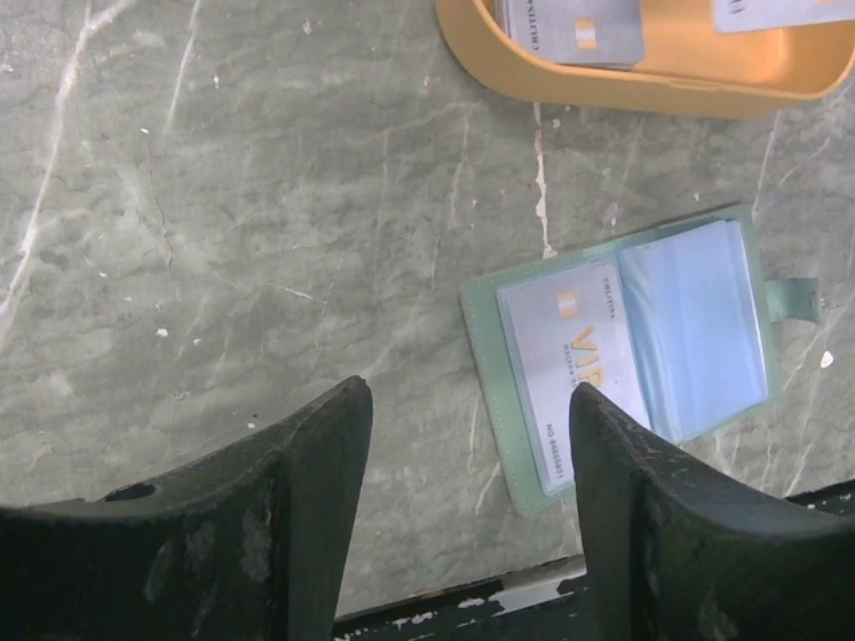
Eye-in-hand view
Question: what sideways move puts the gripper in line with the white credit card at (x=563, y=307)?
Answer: 3.5 cm to the right.

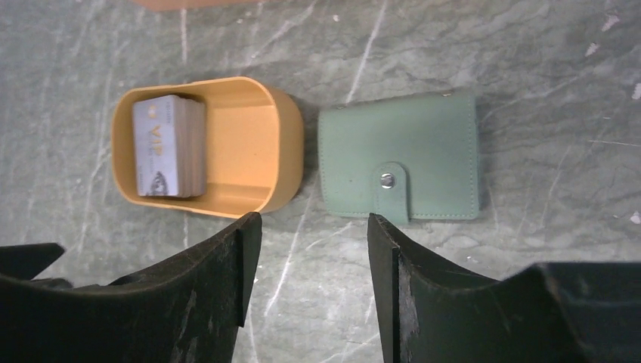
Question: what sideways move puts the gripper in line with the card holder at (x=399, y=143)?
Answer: 5.3 cm to the right.

